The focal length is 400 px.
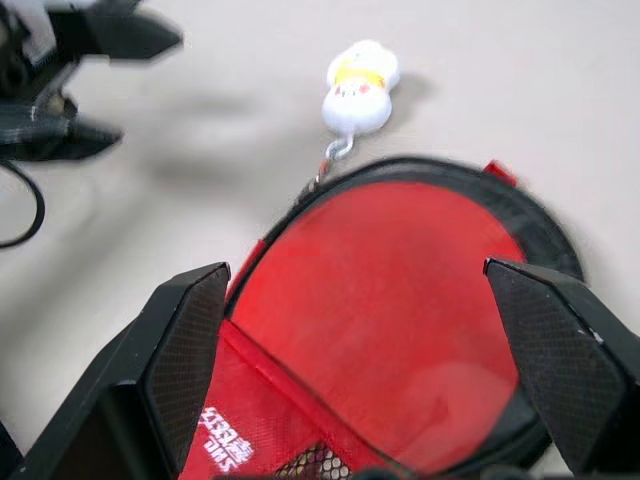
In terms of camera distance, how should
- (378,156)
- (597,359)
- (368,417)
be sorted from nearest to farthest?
(597,359) < (368,417) < (378,156)

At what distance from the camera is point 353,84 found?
28.3 cm

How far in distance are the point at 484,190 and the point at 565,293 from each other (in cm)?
16.6

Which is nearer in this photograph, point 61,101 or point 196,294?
point 196,294

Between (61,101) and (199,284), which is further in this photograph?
(61,101)

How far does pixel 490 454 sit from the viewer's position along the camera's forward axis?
6.57 inches

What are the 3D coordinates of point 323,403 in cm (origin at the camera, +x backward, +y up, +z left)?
(-19.9, -8.2, -0.4)

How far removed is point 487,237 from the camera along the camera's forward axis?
0.692ft

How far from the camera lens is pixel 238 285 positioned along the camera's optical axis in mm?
249

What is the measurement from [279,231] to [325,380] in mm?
100

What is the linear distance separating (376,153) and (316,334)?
135 mm

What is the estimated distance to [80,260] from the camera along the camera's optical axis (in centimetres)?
31.1

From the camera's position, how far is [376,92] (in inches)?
11.01

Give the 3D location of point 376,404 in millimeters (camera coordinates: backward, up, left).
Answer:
(-192, -80, -30)

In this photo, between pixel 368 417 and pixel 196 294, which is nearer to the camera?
pixel 196 294

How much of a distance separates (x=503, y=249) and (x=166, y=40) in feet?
0.681

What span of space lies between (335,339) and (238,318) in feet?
0.199

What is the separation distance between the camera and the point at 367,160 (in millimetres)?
279

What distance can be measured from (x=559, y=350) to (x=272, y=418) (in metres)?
0.162

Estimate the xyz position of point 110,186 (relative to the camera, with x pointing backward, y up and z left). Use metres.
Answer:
(-0.348, 0.048, 0.181)

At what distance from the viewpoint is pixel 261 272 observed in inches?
9.67

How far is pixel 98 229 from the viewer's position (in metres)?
0.324

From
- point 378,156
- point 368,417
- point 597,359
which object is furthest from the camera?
point 378,156
